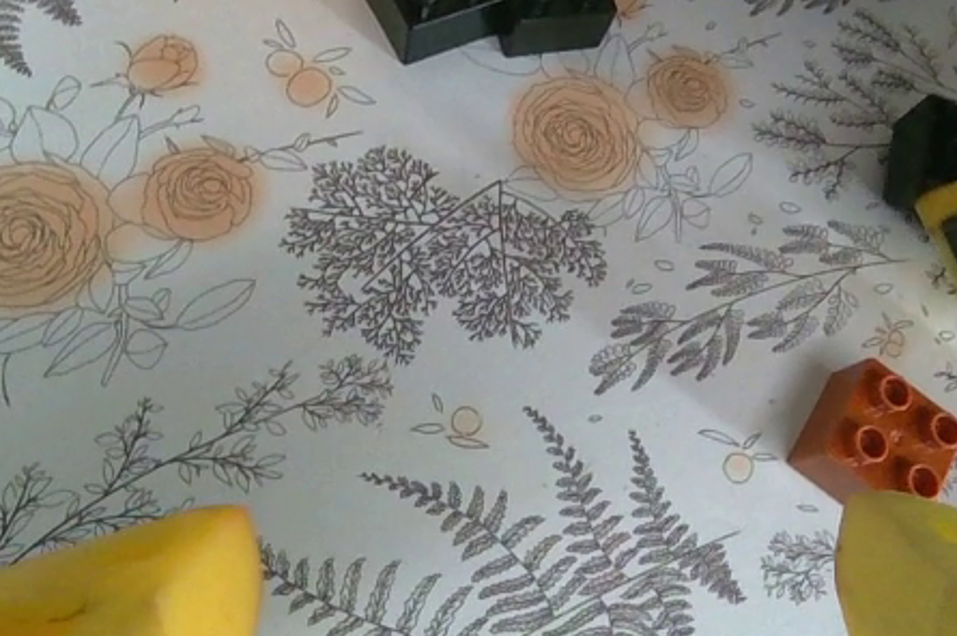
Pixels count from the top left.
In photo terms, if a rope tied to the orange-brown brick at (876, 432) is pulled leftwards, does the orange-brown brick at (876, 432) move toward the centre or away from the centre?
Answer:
toward the centre
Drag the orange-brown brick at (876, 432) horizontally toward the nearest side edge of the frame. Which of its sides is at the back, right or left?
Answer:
left
